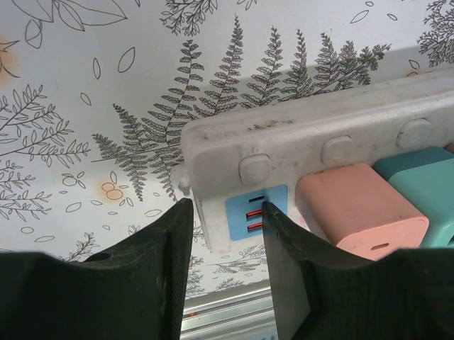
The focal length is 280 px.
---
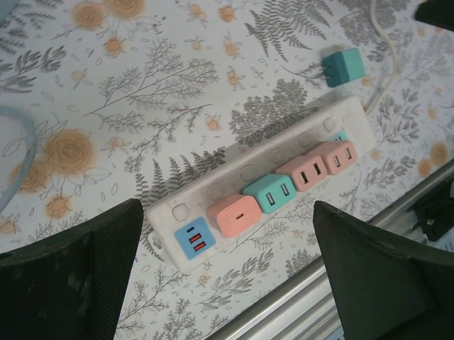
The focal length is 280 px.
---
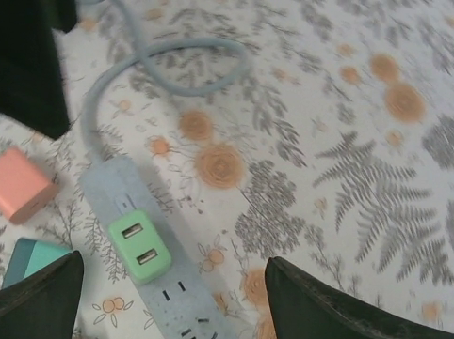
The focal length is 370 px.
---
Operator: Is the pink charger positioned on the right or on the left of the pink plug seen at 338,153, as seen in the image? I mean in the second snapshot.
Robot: left
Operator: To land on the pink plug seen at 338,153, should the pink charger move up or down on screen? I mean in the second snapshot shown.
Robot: up
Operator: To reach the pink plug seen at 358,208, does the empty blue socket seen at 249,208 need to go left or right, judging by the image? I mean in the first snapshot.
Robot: right
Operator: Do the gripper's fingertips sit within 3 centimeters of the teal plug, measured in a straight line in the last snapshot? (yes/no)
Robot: no
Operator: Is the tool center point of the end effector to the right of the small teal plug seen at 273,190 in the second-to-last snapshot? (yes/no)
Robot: no
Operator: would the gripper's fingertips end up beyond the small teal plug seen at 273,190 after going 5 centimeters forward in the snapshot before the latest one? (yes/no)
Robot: no
